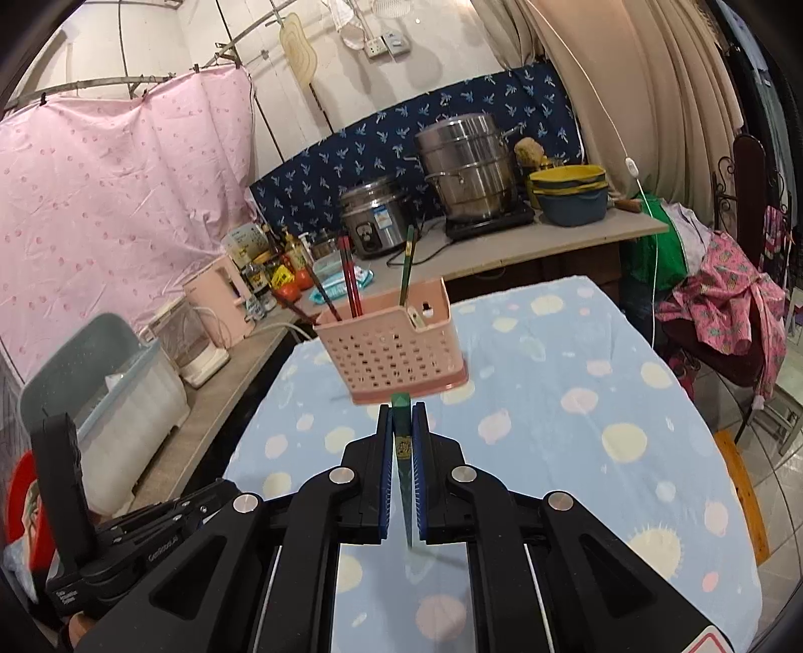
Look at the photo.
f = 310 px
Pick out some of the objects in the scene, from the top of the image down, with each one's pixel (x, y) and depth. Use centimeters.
1. silver rice cooker: [376, 216], 97.6 cm
2. pink plastic basket: [379, 353], 42.4 cm

